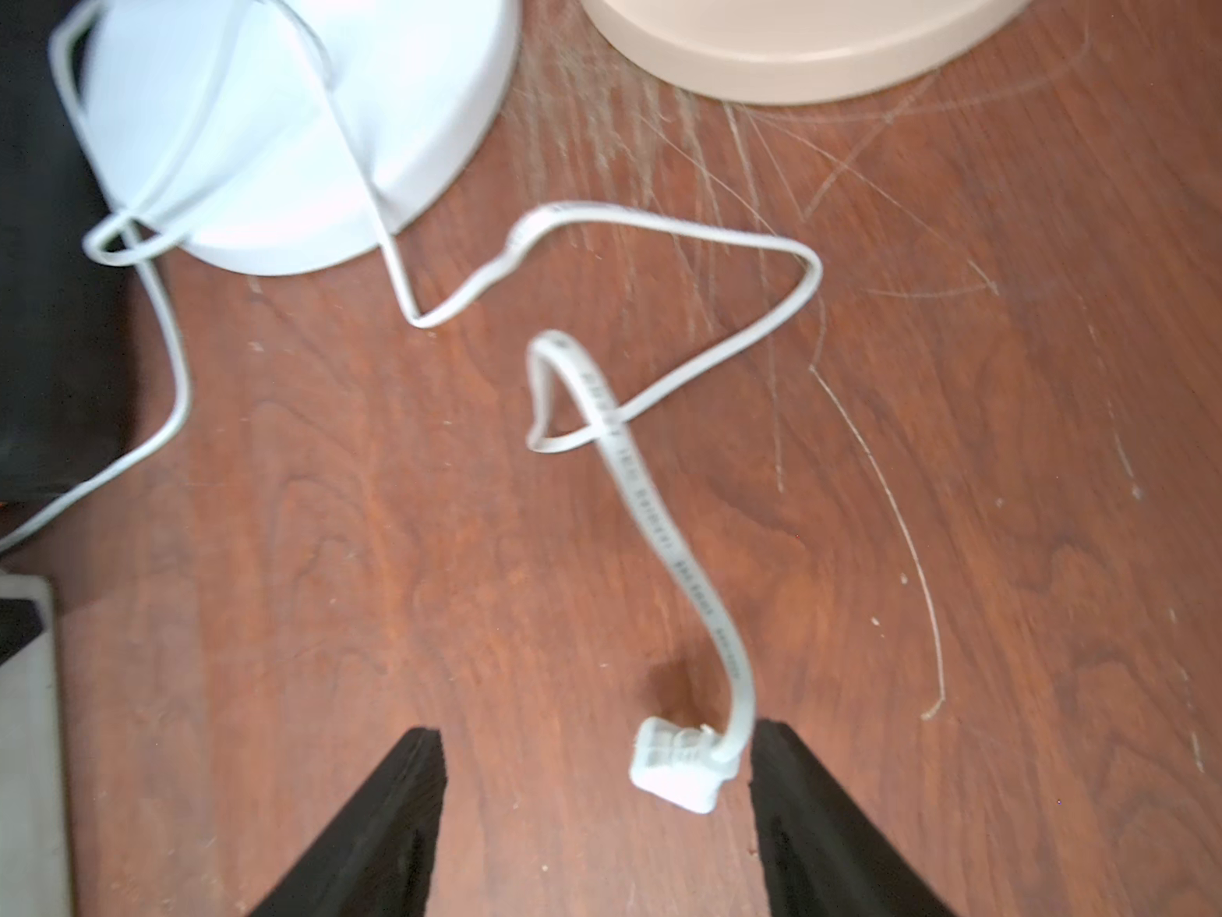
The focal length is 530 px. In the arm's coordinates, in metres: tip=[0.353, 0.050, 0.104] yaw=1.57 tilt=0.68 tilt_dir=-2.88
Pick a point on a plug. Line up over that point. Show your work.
Plug: at (674, 768)
Spot straight below the gripper: (661, 671)
Gap right in the image ≈ 0.007 m
Gap up in the image ≈ -0.021 m
Image right, in the arm's axes = (cos(yaw), sin(yaw)) = (cos(1.57), sin(1.57)) = (0.001, 1.000)
Image up, in the arm's axes = (-sin(yaw), cos(yaw)) = (-1.000, 0.001)
Move = gap right × image right + gap up × image up = 0.007 × (0.001, 1.000) + (-0.021) × (-1.000, 0.001) = (0.021, 0.007) m
New position = tip + move = (0.353, 0.050) + (0.021, 0.007) = (0.374, 0.057) m
Distance to move = √(0.021² + 0.007²) = 0.022 m
Lined up to begin with (within 0.02 m)? 0.022 ≥ 0.02, so no
